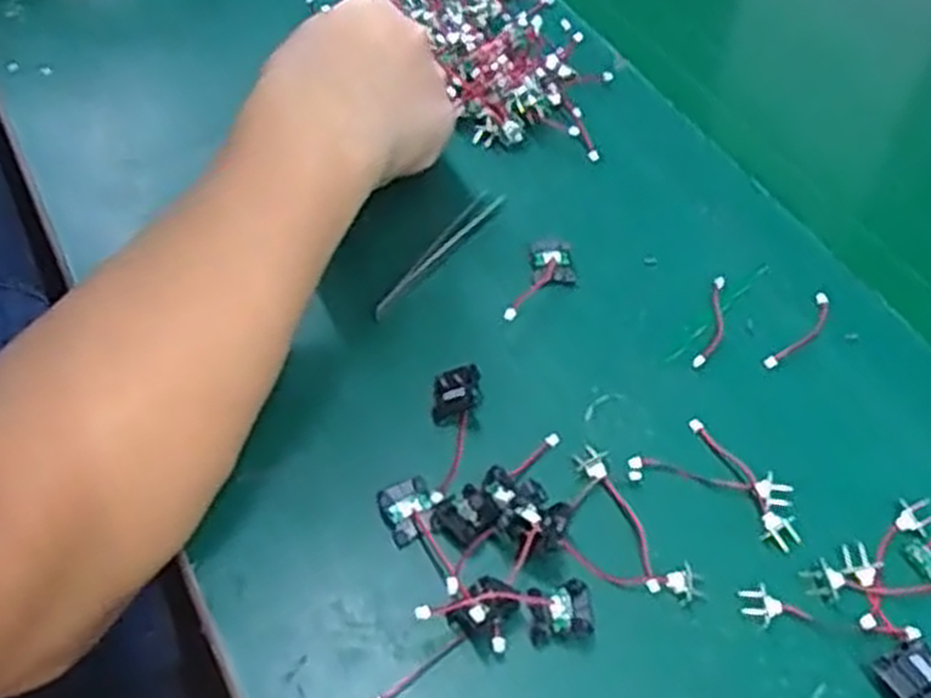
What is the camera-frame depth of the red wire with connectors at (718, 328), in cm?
44.8
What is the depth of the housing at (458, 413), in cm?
40.3
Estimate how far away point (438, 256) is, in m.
0.471
